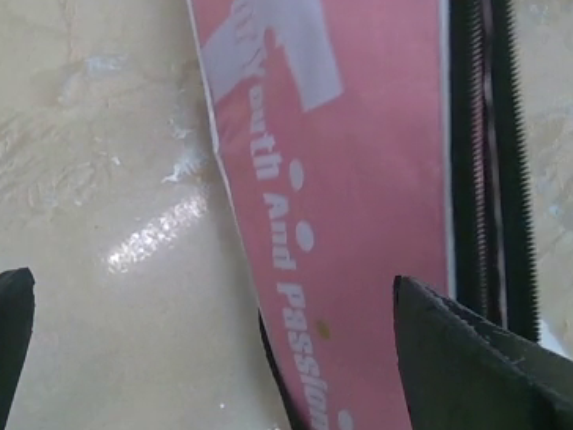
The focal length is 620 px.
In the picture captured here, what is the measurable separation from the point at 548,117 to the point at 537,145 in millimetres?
21

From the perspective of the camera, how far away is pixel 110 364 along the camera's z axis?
307 millimetres

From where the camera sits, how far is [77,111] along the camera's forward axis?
32.7 cm

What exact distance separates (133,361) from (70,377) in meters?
0.032

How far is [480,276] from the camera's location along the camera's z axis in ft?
0.500

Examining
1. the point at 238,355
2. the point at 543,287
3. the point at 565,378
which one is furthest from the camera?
the point at 543,287

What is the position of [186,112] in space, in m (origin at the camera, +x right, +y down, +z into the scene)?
(-0.056, -0.058, 0.340)

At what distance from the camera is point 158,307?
12.48 inches

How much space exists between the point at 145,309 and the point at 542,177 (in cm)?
24.7

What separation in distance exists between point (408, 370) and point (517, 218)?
0.152ft

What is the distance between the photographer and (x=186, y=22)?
0.351m

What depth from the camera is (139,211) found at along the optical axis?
0.324 meters

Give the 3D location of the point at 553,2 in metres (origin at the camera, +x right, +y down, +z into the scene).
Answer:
(0.175, -0.140, 0.408)

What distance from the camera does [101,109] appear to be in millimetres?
330

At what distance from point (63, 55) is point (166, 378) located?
18.4 centimetres

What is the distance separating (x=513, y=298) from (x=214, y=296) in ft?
0.650

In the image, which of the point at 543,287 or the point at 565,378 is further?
the point at 543,287

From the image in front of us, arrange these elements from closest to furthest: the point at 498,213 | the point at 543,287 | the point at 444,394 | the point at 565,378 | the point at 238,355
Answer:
1. the point at 565,378
2. the point at 444,394
3. the point at 498,213
4. the point at 238,355
5. the point at 543,287

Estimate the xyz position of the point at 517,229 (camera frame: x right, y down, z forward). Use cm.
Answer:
(5.5, 0.3, 15.2)

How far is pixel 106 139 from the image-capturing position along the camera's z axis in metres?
0.328

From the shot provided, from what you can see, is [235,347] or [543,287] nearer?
[235,347]

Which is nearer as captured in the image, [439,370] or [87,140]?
[439,370]

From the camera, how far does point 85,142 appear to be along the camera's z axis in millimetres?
325
